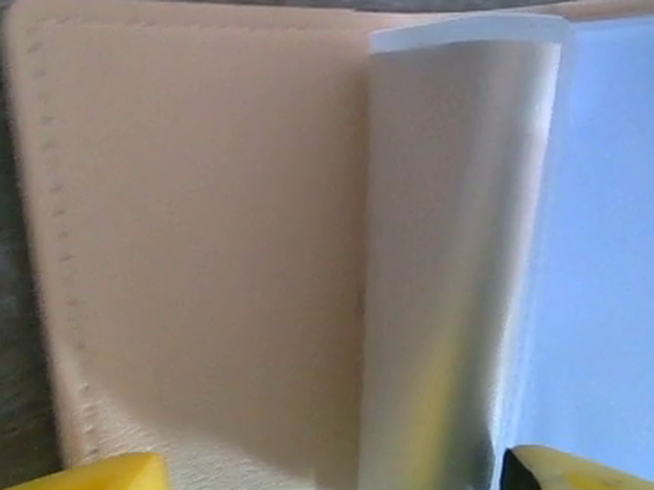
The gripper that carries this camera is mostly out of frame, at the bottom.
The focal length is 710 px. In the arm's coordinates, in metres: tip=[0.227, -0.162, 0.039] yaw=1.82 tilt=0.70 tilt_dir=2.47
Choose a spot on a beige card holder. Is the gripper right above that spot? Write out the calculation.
Beige card holder: at (191, 136)
Where the gripper would land: (238, 428)
Error right in the image ≈ -0.007 m
Error up in the image ≈ 0.048 m
Image right, in the arm's axes = (cos(yaw), sin(yaw)) = (cos(1.82), sin(1.82)) = (-0.247, 0.969)
Image up, in the arm's axes = (-sin(yaw), cos(yaw)) = (-0.969, -0.247)
Move = error right × image right + error up × image up = -0.007 × (-0.247, 0.969) + 0.048 × (-0.969, -0.247) = (-0.045, -0.019) m
Target = tip + move = (0.227, -0.162) + (-0.045, -0.019) = (0.182, -0.181) m
Length of the move = √((-0.045)² + (-0.019)²) = 0.049 m
Lined up (within 0.02 m)? 0.049 ≥ 0.02, so no
